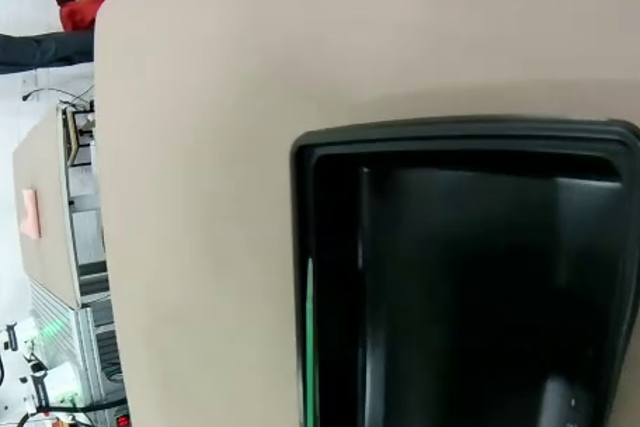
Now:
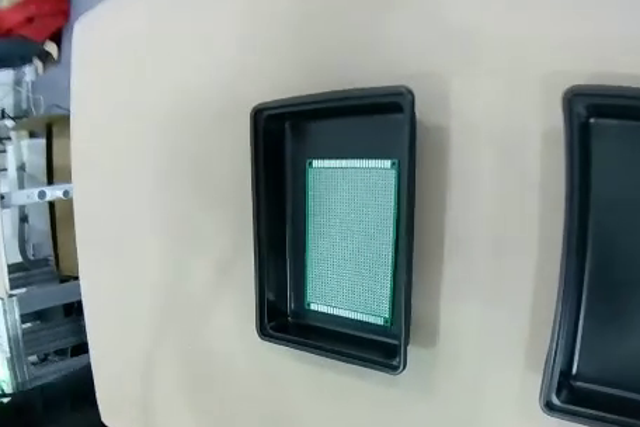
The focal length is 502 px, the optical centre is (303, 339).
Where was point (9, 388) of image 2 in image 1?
[81, 402]
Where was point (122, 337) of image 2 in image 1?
[161, 418]
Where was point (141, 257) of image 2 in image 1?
[172, 331]
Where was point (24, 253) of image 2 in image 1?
hidden
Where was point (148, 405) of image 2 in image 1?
out of view
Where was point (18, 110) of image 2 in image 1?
hidden
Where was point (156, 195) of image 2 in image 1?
[184, 253]
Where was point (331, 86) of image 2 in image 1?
[444, 97]
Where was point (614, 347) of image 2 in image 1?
out of view
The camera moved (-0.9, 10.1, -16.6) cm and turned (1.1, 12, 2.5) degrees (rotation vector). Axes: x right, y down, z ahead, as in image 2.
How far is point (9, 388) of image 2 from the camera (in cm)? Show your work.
In image 1: (81, 402)
Lens distortion: too large to triangulate
Depth ~ 146.6 cm
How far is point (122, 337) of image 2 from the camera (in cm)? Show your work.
In image 1: (161, 418)
Lens distortion: too large to triangulate
Depth ~ 62.0 cm
